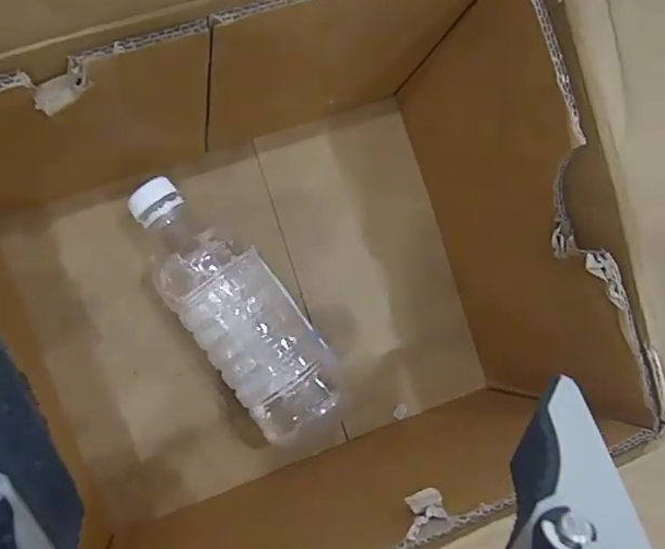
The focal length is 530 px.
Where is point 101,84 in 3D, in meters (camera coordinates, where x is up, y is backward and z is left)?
(0.080, -0.222, 0.097)

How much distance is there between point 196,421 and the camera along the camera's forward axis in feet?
1.12

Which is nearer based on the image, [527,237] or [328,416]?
[527,237]

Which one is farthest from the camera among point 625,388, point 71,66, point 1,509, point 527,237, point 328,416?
point 328,416

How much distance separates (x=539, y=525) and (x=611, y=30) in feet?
0.77

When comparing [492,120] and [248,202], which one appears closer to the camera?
[492,120]

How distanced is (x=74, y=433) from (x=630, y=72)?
0.36 meters

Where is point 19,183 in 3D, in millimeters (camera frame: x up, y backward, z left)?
(51, -280, 172)

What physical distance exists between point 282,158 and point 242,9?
15.7 cm

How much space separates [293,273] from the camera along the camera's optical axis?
36.8 cm

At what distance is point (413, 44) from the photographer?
315mm

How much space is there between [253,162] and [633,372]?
0.853ft

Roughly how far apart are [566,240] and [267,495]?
22.2cm

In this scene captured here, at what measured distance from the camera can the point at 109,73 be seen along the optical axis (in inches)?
8.57

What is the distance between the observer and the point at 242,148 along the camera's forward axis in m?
0.37

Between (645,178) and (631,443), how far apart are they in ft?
0.40

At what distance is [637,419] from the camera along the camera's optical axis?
26.1 centimetres

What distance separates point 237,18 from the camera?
21.9cm

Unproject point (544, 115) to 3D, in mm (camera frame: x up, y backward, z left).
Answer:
(75, -269, -101)

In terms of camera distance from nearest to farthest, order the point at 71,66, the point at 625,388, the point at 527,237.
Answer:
the point at 71,66, the point at 625,388, the point at 527,237

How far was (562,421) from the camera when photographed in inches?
4.28

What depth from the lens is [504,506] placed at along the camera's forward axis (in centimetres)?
22.3
